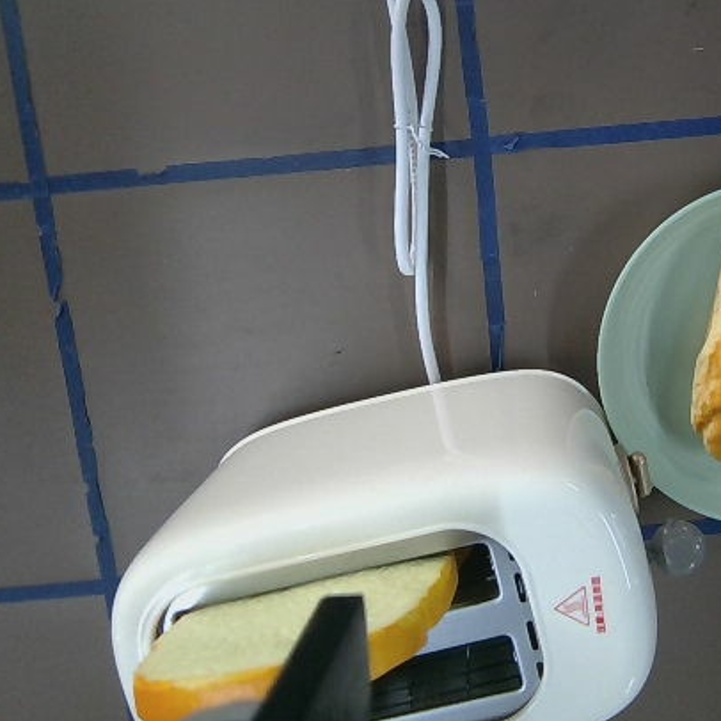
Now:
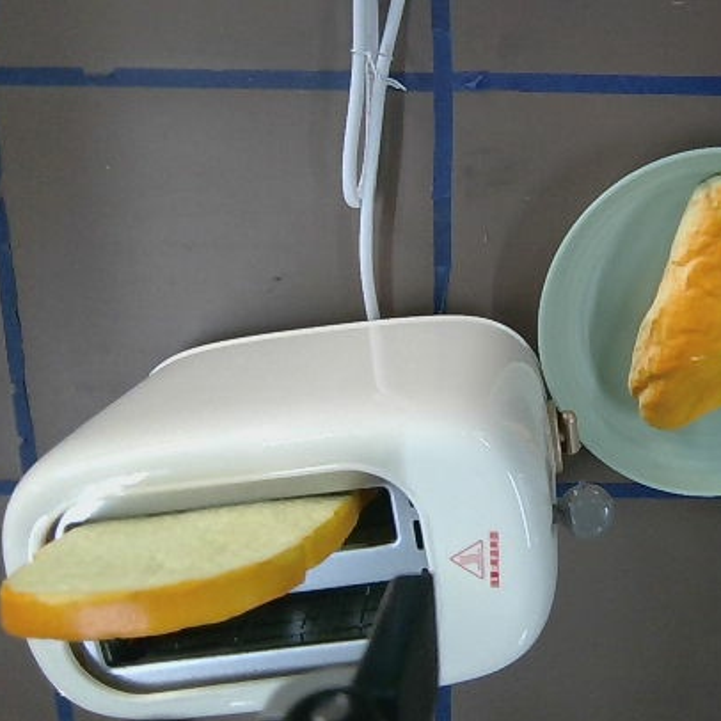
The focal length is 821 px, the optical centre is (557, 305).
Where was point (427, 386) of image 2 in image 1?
[509, 440]
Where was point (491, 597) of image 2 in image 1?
[598, 643]
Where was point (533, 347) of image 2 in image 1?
[595, 393]
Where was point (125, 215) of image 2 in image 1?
[185, 307]
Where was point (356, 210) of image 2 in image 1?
[410, 277]
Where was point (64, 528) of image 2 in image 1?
[173, 616]
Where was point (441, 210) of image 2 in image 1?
[490, 269]
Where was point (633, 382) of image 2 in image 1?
[696, 418]
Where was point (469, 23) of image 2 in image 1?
[502, 89]
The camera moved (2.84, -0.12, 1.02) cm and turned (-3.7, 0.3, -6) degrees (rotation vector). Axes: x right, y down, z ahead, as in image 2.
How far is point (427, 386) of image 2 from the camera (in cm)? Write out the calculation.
Same point in image 1: (509, 440)
Lens distortion: small
Corrected for the turn = (509, 440) rotated by (3.7, -0.3, 6) degrees = (494, 380)
Shift in x = 494 - 427 = 67 px
Pixels from centre = 494 - 557 = -63 px
Depth = (focal length × move right - pixels from centre × move ahead) / shift = (821 × 2.84 - (-63) × 1.02) / 67 = (2331.64 - (-64.26)) / 67 = 2395.9 / 67 = 35.8 cm
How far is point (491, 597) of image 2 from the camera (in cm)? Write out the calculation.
Same point in image 1: (598, 643)
Lens distortion: small
Corrected for the turn = (598, 643) rotated by (3.7, -0.3, 6) degrees = (561, 585)
Shift in x = 561 - 491 = 70 px
Pixels from centre = 561 - 557 = 4 px
Depth = (focal length × move right - pixels from centre × move ahead) / shift = (821 × 2.84 - 4 × 1.02) / 70 = (2331.64 - 4.08) / 70 = 2327.56 / 70 = 33.3 cm
